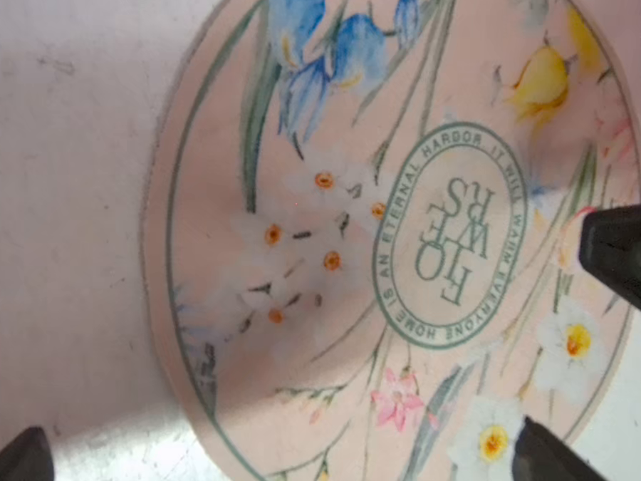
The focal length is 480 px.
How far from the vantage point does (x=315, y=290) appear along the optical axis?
13.5 centimetres

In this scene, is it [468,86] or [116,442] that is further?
[468,86]

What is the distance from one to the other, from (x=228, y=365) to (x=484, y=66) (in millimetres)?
113

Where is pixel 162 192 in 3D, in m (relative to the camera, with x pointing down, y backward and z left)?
(-0.011, -0.113, 0.039)

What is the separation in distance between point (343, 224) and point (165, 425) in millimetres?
68

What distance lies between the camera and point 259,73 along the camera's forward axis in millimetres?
120

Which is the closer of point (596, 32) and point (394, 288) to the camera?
point (394, 288)

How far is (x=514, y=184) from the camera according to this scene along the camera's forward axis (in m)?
0.162

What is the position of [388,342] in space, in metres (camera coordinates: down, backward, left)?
(0.027, -0.148, -0.019)

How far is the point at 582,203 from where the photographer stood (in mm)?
176

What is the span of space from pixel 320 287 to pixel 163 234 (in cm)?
4.6

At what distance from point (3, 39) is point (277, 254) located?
0.080 meters

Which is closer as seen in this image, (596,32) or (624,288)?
(624,288)

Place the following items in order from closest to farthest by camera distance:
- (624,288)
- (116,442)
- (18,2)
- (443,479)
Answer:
(18,2) < (116,442) < (624,288) < (443,479)

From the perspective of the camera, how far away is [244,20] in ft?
0.381

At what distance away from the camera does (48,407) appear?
0.110 meters

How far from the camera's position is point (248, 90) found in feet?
0.392

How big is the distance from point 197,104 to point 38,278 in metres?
0.053

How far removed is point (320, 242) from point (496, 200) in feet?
0.206

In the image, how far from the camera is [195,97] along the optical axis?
114 mm

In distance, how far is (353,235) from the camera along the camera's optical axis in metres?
0.138

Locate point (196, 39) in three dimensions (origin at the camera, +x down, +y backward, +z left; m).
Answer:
(-0.047, -0.112, 0.031)

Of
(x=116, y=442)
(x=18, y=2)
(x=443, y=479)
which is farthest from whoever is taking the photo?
(x=443, y=479)
